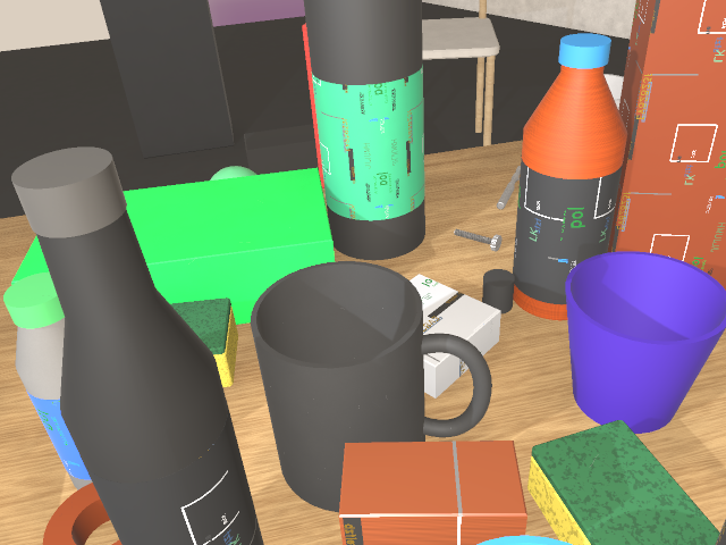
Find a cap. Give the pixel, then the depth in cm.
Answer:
(498, 290), 48.3 cm

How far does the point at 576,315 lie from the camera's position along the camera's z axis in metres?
0.365

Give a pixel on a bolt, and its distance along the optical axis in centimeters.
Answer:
(492,241), 55.9 centimeters

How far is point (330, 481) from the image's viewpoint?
34.8 cm

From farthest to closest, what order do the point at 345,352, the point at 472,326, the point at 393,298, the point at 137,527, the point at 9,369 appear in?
the point at 9,369
the point at 472,326
the point at 345,352
the point at 393,298
the point at 137,527

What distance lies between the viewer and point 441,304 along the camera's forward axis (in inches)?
18.22

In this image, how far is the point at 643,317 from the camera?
42.0 cm

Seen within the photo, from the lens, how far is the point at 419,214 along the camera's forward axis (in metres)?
0.566

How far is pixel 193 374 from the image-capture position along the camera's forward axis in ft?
0.803

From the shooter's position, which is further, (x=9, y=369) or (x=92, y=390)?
(x=9, y=369)

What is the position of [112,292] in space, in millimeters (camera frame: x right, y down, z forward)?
(-83, 7, 217)

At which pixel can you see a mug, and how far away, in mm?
(352,392), 310 mm

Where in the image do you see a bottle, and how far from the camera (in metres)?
(567, 177), 0.420 metres

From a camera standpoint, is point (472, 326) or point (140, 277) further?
point (472, 326)

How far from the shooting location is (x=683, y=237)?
457 mm

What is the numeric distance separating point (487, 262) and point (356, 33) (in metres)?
0.216

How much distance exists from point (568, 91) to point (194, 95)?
2.452 metres

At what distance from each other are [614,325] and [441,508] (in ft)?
0.713

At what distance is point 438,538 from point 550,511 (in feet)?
0.311

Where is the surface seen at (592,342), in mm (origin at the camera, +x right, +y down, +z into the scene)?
(128, 39, 362)

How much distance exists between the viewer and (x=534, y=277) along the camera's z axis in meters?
0.474
